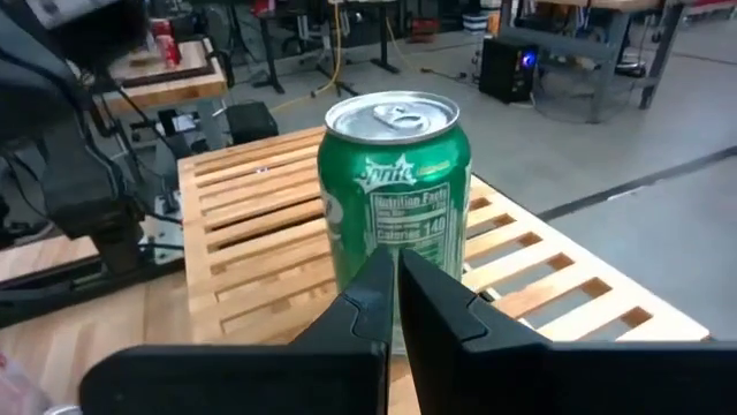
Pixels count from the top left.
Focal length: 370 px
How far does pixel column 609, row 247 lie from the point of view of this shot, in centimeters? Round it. Roughly 173 centimeters.
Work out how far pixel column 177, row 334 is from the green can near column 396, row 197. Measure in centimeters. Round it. Roughly 39 centimeters.
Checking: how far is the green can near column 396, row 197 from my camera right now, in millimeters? Roughly 144 millimeters.
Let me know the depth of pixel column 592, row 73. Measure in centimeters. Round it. Roughly 313 centimeters.
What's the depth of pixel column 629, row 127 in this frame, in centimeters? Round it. Roughly 280 centimeters.
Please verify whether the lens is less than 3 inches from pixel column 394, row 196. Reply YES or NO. NO.
